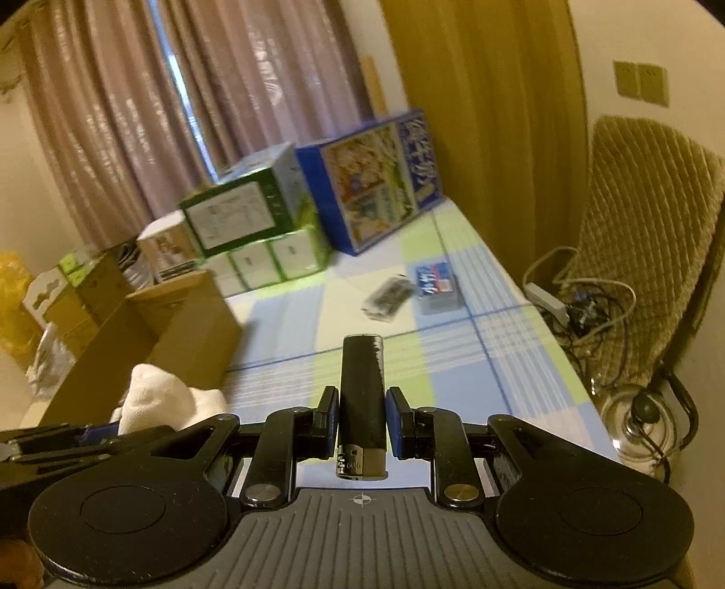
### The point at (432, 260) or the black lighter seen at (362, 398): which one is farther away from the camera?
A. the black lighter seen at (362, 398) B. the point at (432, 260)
B

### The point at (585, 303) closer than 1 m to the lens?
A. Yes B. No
A

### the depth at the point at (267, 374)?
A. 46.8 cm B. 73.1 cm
A

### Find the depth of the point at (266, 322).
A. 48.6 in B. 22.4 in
B

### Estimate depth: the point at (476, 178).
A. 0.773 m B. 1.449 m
A

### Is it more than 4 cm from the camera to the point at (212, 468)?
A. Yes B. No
A

